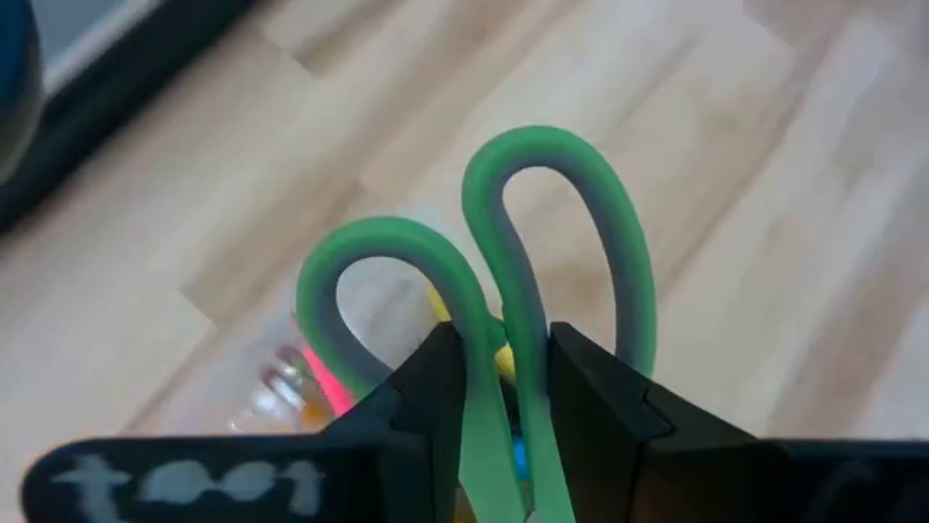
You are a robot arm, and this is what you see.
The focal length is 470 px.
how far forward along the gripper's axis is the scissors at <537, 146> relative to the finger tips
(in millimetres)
7 mm or so.
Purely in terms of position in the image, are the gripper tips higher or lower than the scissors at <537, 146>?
The gripper tips are lower in the image.
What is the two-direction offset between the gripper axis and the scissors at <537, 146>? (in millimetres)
Shift 5 mm to the right and 45 mm up.
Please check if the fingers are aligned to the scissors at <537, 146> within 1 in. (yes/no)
No
